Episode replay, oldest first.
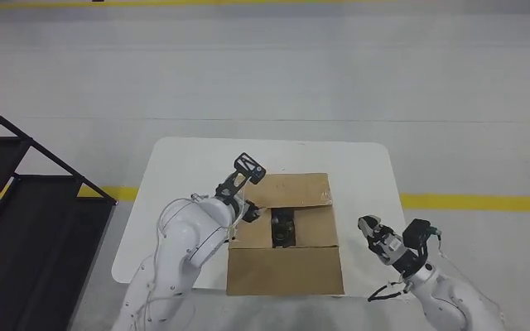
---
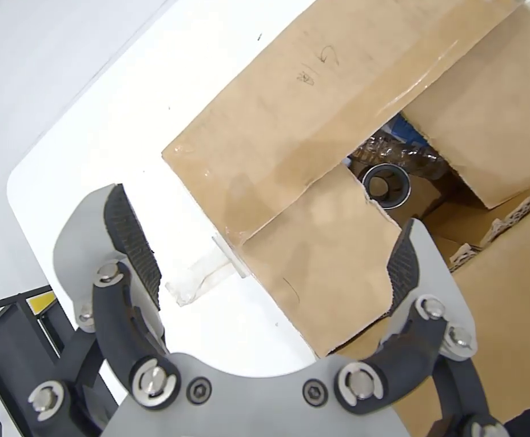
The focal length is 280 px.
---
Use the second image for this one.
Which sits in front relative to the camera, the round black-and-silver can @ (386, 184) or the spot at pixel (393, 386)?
the spot at pixel (393, 386)

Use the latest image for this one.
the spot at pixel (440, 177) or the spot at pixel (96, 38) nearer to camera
the spot at pixel (440, 177)

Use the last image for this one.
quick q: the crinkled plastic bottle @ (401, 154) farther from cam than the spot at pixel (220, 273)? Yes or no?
no

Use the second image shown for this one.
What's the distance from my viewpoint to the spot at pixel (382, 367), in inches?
around 2.6 inches

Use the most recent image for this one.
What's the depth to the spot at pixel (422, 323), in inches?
around 3.2 inches

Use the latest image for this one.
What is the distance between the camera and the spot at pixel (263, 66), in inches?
around 9.0 inches

